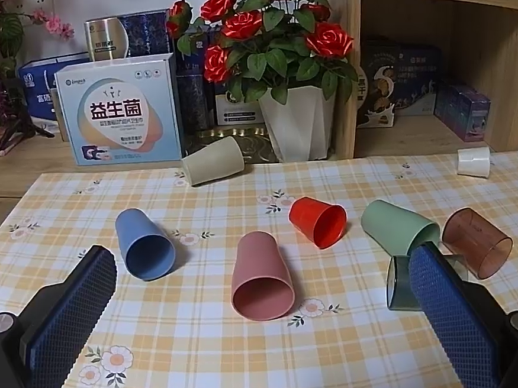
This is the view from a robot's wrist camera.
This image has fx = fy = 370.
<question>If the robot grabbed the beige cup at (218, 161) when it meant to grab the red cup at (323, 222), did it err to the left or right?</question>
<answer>left</answer>
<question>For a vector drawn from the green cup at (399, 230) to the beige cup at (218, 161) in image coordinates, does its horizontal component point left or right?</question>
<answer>left</answer>
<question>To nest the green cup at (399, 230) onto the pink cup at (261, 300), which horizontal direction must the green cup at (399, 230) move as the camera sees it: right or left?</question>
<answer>left</answer>
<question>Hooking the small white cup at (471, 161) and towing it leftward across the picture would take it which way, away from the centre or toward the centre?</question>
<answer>toward the centre</answer>
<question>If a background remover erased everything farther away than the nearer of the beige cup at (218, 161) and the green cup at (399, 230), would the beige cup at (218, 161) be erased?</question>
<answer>yes</answer>
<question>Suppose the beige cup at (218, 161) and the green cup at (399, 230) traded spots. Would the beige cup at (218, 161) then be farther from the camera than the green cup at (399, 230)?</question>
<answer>no</answer>
